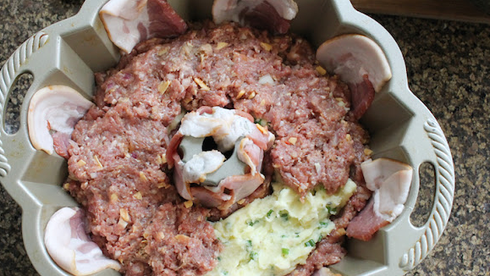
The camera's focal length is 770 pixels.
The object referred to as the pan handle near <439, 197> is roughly 90 mm long.
